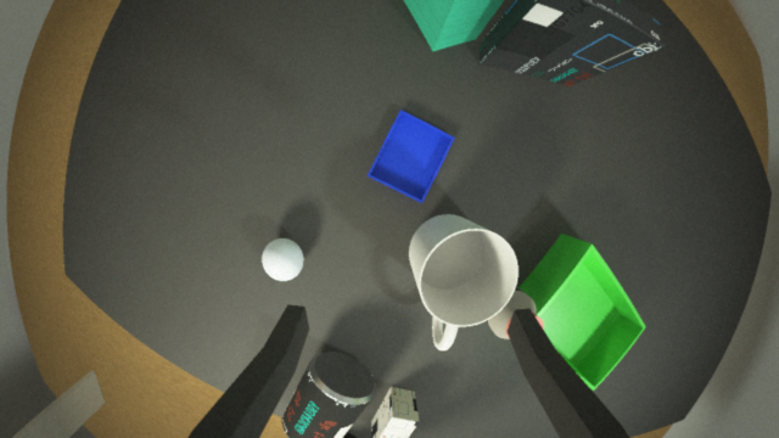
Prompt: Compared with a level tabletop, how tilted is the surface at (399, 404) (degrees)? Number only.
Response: 90

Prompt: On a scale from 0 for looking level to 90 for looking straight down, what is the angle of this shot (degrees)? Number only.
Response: 81

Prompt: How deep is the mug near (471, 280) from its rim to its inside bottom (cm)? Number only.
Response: 7.3

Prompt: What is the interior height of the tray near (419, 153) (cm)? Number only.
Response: 0.8

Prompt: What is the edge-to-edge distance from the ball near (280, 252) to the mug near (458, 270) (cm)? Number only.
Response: 10.0

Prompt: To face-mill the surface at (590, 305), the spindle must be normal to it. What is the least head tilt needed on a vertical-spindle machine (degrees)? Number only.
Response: 0

